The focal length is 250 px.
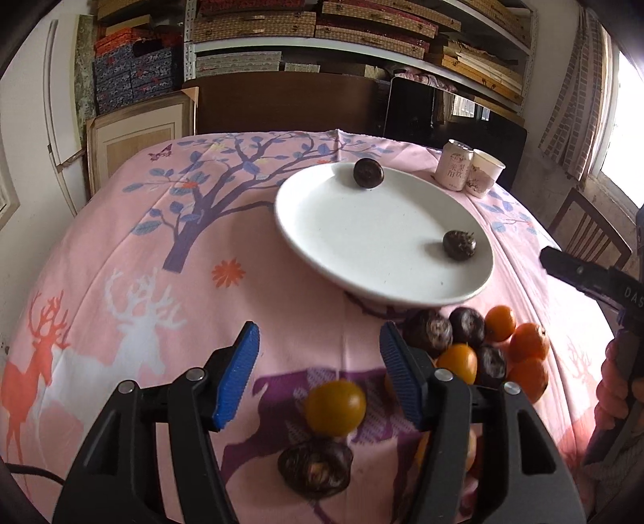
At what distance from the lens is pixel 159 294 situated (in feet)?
0.624

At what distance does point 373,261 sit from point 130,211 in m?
0.322

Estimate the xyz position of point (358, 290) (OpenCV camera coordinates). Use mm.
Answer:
(29, 18, 177)

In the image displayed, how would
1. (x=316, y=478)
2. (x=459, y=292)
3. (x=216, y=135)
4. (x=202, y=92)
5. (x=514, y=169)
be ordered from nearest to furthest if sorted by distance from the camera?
(x=316, y=478) < (x=459, y=292) < (x=216, y=135) < (x=202, y=92) < (x=514, y=169)

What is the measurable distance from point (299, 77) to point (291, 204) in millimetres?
953

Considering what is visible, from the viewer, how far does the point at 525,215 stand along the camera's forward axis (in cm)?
37.1

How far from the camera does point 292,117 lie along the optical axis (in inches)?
37.95

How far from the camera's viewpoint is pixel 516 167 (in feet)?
3.556

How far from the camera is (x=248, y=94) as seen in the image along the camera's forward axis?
2.844 feet

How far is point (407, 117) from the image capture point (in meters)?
0.936

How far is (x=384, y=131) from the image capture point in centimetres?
99.1

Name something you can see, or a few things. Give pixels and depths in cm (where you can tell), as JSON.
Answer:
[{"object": "paper cup", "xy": [485, 172], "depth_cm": 36.6}, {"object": "white plate", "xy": [322, 218], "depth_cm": 27.9}, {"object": "drink can", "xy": [456, 164], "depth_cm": 37.6}, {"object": "dark fruit", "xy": [315, 468], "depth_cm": 10.2}, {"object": "wooden chair", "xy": [588, 230]}]

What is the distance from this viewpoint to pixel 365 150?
47.9 cm

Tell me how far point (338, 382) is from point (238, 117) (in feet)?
3.712

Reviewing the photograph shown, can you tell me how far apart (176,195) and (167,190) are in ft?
0.091

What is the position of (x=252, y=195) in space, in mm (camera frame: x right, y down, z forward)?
(-87, -92, 309)

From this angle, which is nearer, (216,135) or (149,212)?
(149,212)

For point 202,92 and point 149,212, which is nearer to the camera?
point 149,212
